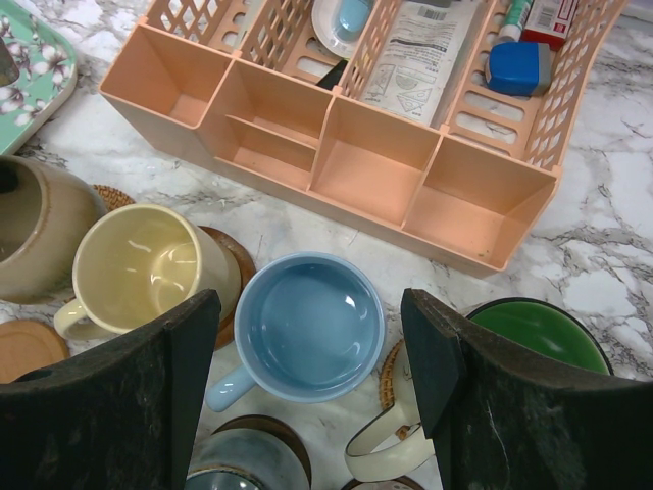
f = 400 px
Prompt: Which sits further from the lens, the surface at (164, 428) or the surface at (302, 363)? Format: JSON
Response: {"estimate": "surface at (302, 363)"}

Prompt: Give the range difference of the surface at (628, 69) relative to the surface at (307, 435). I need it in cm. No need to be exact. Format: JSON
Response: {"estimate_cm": 7}

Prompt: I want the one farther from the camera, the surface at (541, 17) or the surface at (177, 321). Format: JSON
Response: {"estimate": "surface at (541, 17)"}

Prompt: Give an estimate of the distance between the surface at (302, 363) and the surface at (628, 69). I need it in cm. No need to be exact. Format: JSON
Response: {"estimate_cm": 41}

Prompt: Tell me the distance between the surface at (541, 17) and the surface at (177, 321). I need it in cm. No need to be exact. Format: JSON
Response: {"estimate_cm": 43}

